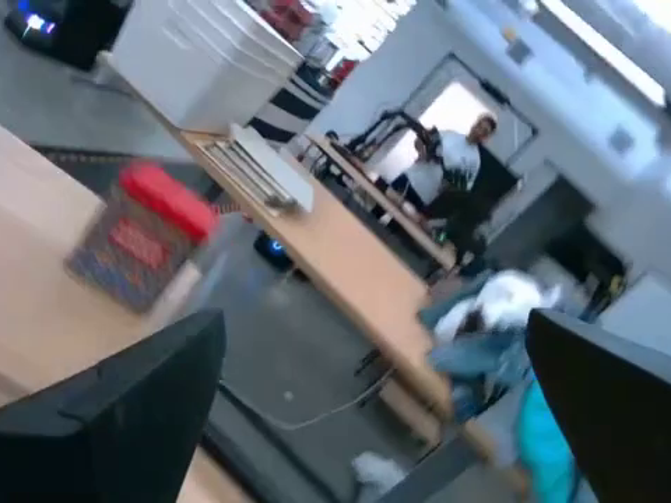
(1) Estimate the true distance between point x=530, y=39 and point x=538, y=424. Report lengths in meters. Return JSON.
Solution: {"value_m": 3.52}
(2) Can you tell if point x=164, y=46 is closer to the camera than point x=77, y=133? Return JSON.
Solution: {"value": true}
(3) In terms of depth, which comes first from the camera: point x=538, y=424 or point x=517, y=70? Return JSON.
Solution: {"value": "point x=538, y=424"}
(4) Tell me how far into the scene point x=445, y=139 sits, measured from the camera. Report lengths in meters. Return JSON.
Solution: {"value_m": 3.28}
(5) Farther one, point x=530, y=39 or point x=336, y=369? Return JSON.
Solution: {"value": "point x=530, y=39"}
(6) Give an estimate of the distance between point x=445, y=139 and point x=336, y=369. Report lengths in meters. Return JSON.
Solution: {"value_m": 1.83}
